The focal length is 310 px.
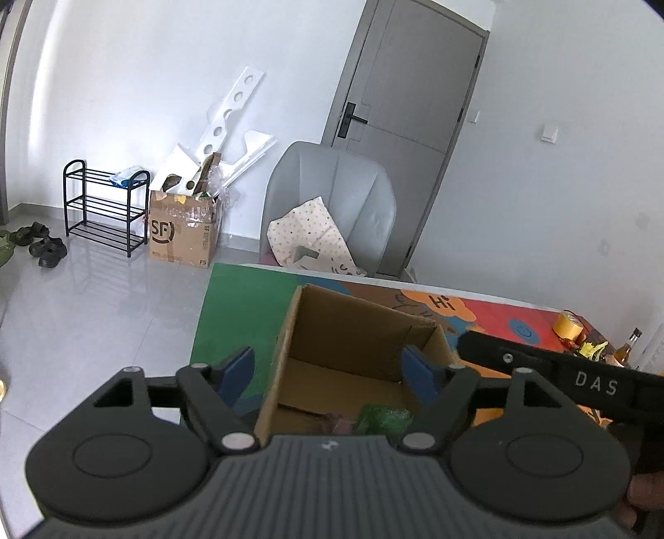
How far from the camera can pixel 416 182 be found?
2.007 metres

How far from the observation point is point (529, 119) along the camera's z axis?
3.962 ft

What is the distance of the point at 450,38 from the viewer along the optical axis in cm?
148.0

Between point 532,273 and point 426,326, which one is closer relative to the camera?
point 426,326

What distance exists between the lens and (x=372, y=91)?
5.394 ft

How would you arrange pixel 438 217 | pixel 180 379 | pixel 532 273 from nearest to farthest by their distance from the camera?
pixel 180 379, pixel 532 273, pixel 438 217

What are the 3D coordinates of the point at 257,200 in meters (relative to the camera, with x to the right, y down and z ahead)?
(-0.440, -0.481, 1.839)

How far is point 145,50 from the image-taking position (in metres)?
1.236

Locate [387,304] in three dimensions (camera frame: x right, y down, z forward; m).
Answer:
(0.102, 0.046, 0.530)

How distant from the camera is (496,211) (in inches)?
57.51

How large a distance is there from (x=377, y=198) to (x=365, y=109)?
96.7 centimetres

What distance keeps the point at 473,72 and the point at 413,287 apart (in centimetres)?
193.6

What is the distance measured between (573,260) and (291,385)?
123.3 cm

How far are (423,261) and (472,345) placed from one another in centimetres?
205.4

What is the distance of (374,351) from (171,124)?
1.857 meters

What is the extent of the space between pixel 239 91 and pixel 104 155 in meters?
0.989

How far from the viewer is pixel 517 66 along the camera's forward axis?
1.243m

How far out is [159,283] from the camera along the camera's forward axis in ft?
4.887

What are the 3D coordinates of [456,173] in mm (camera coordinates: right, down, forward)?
(849, -696, 1848)

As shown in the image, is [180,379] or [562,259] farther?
[562,259]

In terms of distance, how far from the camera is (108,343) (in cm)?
104.8

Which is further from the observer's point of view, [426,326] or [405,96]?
[405,96]

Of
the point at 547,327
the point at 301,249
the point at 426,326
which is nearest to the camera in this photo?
the point at 426,326
